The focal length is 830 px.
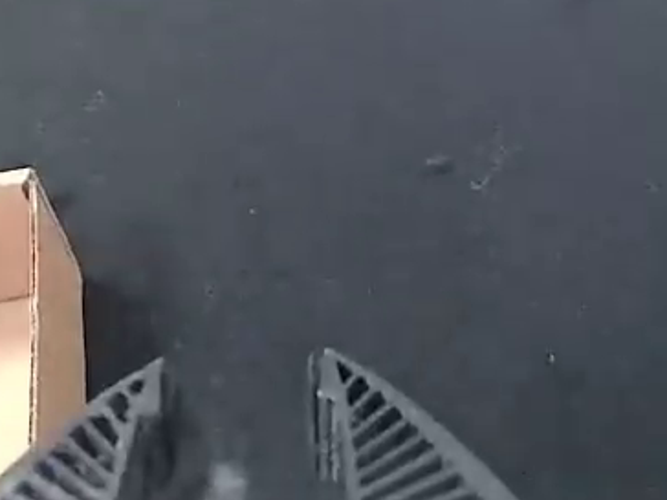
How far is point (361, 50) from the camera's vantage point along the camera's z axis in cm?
31.4

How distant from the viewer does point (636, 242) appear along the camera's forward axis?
0.251m

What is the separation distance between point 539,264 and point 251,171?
0.323 feet

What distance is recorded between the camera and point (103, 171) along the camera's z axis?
28.9 centimetres

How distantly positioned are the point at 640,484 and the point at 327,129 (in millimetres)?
149

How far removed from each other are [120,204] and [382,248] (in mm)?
91

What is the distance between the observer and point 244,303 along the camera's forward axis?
250mm

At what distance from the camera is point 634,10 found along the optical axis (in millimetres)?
312

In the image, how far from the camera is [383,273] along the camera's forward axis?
0.252 metres

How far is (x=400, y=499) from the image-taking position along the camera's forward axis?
0.326 feet

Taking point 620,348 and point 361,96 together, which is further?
point 361,96

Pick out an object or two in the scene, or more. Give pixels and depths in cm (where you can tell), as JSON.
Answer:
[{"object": "box", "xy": [55, 306]}, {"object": "black table", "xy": [561, 160], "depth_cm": 27.2}]

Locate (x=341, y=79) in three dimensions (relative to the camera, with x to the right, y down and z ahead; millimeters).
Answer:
(3, -62, 305)

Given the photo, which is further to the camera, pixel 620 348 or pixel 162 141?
pixel 162 141

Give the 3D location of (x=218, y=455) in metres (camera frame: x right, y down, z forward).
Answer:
(-0.031, 0.055, 0.220)

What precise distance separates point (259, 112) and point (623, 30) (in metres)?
0.131

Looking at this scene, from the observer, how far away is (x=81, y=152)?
295 mm
